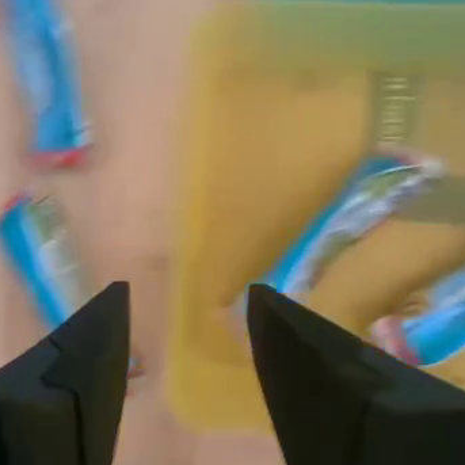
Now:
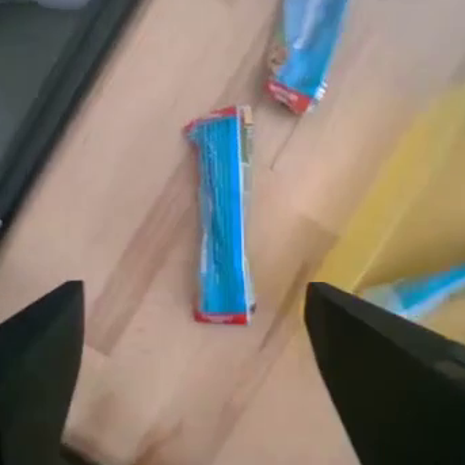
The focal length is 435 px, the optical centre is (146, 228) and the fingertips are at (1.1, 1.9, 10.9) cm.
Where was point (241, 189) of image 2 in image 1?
[52, 270]
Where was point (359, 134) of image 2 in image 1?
[151, 149]
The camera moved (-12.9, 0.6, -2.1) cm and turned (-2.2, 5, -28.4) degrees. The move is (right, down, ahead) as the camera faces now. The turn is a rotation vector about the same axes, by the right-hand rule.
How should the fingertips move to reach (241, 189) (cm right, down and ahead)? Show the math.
In image 1: (52, 270)
Lens distortion: small
Without the rotation = (52, 270) rotated by (2.2, -5, 28.4) degrees = (8, 194)
Parallax in x = 8 - 241 = -233 px
Pixels from centre = 8 - 146 = -138 px
Depth = (focal length × move right - pixels from centre × move ahead) / parallax = (435 × (-12.9) - (-138) × (-2.1)) / (-233) = (-5611.5 - 289.8) / (-233) = -5901.3 / (-233) = 25.3 cm
Right of the camera = (x - centre x) × depth / focal length = (241 - 146) × 25.3 / 435 = 5.5 cm
Down from the camera = (y - centre y) × depth / focal length = (189 - 228) × 25.3 / 435 = -2.3 cm
From the fingertips = (right, down, depth) - fingertips = (5.5, -2.3, 25.3) - (1.1, 1.9, 10.9) = (4.4, -4.2, 14.4) cm
Between the fingers? no
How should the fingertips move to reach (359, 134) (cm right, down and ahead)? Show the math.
In image 1: (151, 149)
Lens distortion: small
Without the rotation = (151, 149) rotated by (2.2, -5, 28.4) degrees = (156, 135)
Parallax in x = 156 - 359 = -203 px
Pixels from centre = 156 - 146 = 10 px
Depth = (focal length × move right - pixels from centre × move ahead) / parallax = (435 × (-12.9) - 10 × (-2.1)) / (-203) = (-5611.5 - (-21)) / (-203) = -5590.5 / (-203) = 27.5 cm
Right of the camera = (x - centre x) × depth / focal length = (359 - 146) × 27.5 / 435 = 13.5 cm
Down from the camera = (y - centre y) × depth / focal length = (134 - 228) × 27.5 / 435 = -5.9 cm
From the fingertips = (right, down, depth) - fingertips = (13.5, -5.9, 27.5) - (1.1, 1.9, 10.9) = (12.4, -7.8, 16.6) cm
Between the fingers? no
